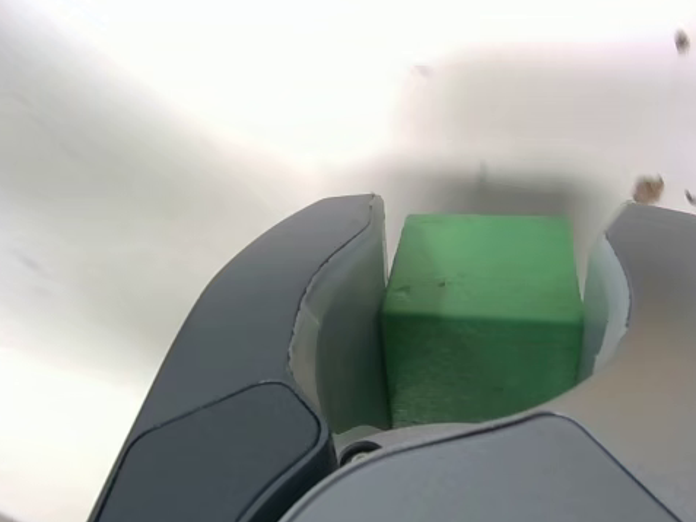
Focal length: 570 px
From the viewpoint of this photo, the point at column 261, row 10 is 20.7 centimetres away.
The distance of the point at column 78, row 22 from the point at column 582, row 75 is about 19.1 centimetres.
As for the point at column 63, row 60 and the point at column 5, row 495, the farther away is the point at column 5, row 495.
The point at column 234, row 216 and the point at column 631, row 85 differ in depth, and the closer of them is the point at column 631, row 85.
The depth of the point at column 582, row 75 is 19.6 centimetres.
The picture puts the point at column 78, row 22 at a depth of 22.3 centimetres.
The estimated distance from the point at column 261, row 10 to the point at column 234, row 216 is 8.9 centimetres.
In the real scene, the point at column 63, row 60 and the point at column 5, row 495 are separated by 34.1 centimetres, point to point.
